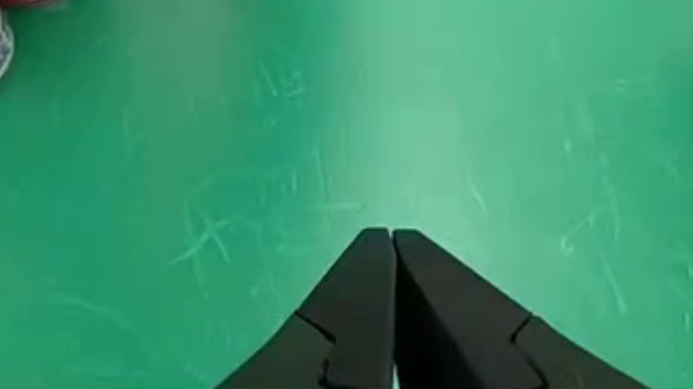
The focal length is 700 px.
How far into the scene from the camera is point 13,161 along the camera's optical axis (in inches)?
11.66

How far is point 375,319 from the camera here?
0.245 ft

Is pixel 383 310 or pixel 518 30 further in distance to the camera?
pixel 518 30

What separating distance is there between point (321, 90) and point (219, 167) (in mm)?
61

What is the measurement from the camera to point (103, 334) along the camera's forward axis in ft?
0.914

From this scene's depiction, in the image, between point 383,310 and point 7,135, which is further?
point 7,135

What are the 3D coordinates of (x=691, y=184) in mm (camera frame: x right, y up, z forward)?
(163, 5, 330)

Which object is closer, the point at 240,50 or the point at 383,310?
the point at 383,310

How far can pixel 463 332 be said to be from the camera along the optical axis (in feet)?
0.238

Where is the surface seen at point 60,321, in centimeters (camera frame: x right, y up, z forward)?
(-11.5, -5.1, 27.8)

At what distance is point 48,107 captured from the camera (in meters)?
0.306

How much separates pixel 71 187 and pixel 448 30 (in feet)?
0.632

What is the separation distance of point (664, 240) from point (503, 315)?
0.900 ft

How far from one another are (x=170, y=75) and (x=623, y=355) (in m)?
0.235

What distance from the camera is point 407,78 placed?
331mm

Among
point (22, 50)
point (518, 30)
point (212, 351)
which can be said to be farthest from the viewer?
point (518, 30)

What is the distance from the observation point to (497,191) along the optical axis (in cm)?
31.8

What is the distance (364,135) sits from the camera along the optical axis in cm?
31.9

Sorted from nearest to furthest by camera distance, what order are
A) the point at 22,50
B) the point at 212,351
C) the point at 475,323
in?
the point at 475,323
the point at 212,351
the point at 22,50

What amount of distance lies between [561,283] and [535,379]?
25.7 cm

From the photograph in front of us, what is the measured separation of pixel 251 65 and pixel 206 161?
0.173 ft

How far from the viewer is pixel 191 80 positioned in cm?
31.8

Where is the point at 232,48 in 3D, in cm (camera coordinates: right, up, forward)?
(-5.5, 7.0, 32.6)
